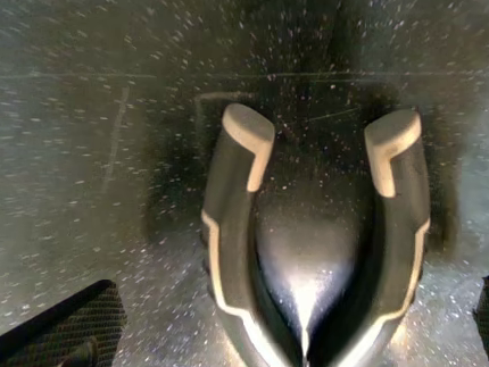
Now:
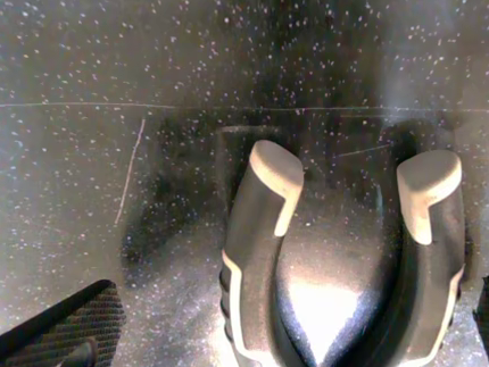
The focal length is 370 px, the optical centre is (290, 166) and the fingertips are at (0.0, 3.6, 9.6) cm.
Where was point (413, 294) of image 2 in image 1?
[383, 248]
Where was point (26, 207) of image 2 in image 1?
[20, 175]
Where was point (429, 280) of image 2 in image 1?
[395, 232]
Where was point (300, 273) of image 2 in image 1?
[279, 236]
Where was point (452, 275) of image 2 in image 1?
[417, 227]
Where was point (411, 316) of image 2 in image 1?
[381, 270]
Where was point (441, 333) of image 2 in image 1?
[411, 285]
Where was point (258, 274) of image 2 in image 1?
[234, 229]
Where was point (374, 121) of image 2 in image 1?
[342, 85]
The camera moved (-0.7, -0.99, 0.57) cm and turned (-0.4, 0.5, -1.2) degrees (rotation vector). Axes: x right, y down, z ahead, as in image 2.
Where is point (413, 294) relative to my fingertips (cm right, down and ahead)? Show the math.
In image 1: (383, 248)
Lens distortion: small
With the camera's turn undone = (383, 248) rotated by (0.4, -0.5, 1.2) degrees = (378, 247)
Shift in y = 247 - 294 = -47 px
Pixels from centre = 247 - 166 = 81 px
Depth = (focal length × move down - pixels from centre × move ahead) / shift = (370 × (-0.99) - 81 × 0.57) / (-47) = (-366.3 - 46.17) / (-47) = -412.47 / (-47) = 8.8 cm
Right of the camera = (x - centre x) × depth / focal length = (413 - 290) × 8.8 / 370 = 2.9 cm
Down from the camera = (y - centre y) × depth / focal length = (294 - 166) × 8.8 / 370 = 3.0 cm
Offset = (right, down, depth) - fingertips = (2.9, 3.0, 8.8) - (0.0, 3.6, 9.6) = (2.9, -0.6, -0.8) cm
Between the fingers? maybe
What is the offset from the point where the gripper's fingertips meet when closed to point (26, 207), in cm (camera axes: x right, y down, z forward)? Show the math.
In image 1: (20, 175)
Lens distortion: small
With the camera's turn undone = (20, 175) rotated by (0.4, -0.5, 1.2) degrees = (15, 167)
Shift in y = 167 - 207 = -40 px
Pixels from centre = 167 - 166 = 1 px
Depth = (focal length × move down - pixels from centre × move ahead) / shift = (370 × (-0.99) - 1 × 0.57) / (-40) = (-366.3 - 0.57) / (-40) = -366.87 / (-40) = 9.2 cm
Right of the camera = (x - centre x) × depth / focal length = (26 - 290) × 9.2 / 370 = -6.6 cm
Down from the camera = (y - centre y) × depth / focal length = (207 - 166) × 9.2 / 370 = 1.0 cm
Offset = (right, down, depth) - fingertips = (-6.6, 1.0, 9.2) - (0.0, 3.6, 9.6) = (-6.6, -2.6, -0.4) cm
Between the fingers? no
